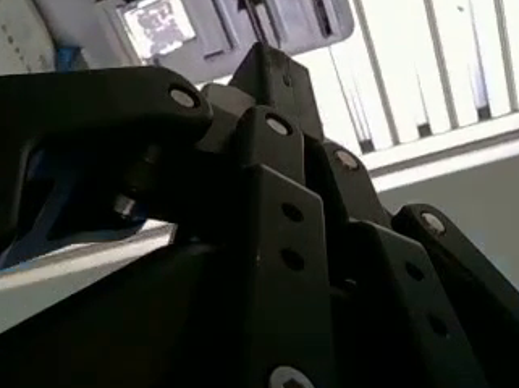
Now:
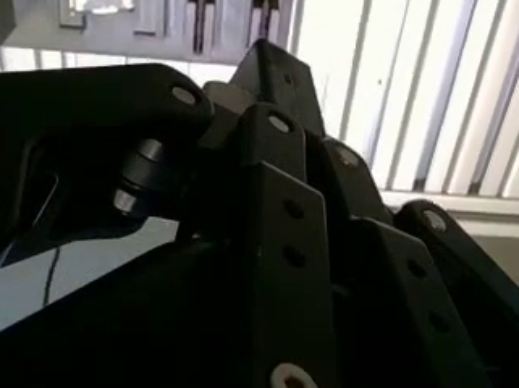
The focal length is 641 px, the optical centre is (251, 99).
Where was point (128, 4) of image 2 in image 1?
[189, 33]
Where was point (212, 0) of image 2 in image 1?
[260, 0]
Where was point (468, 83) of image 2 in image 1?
out of view
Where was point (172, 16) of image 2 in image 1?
[232, 29]
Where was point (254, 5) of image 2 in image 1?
out of view
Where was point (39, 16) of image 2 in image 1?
hidden
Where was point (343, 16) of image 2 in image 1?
out of view
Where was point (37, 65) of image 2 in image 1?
hidden
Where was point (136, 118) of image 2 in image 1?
on the gripper
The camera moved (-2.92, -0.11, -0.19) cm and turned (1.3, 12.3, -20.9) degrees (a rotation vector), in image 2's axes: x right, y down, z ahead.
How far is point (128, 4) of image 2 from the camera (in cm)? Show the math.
Same point in image 1: (189, 33)
Lens distortion: small
Corrected for the turn = (189, 33) rotated by (-1.3, -12.3, 20.9) degrees = (75, 1)
Parallax in x = 75 - 128 = -53 px
Pixels from centre = 75 - 251 = -176 px
Depth = (focal length * move right - pixels from centre * move ahead) / parallax = (641 * (-2.92) - (-176) * (-0.19)) / (-53) = (-1871.72 - 33.44) / (-53) = -1905.16 / (-53) = 35.9 cm
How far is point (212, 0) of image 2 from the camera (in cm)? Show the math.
Same point in image 1: (260, 0)
Lens distortion: small
Corrected for the turn = (260, 0) rotated by (-1.3, -12.3, 20.9) degrees = (157, -2)
Parallax in x = 157 - 212 = -55 px
Pixels from centre = 157 - 251 = -94 px
Depth = (focal length * move right - pixels from centre * move ahead) / parallax = (641 * (-2.92) - (-94) * (-0.19)) / (-55) = (-1871.72 - 17.86) / (-55) = -1889.58 / (-55) = 34.4 cm
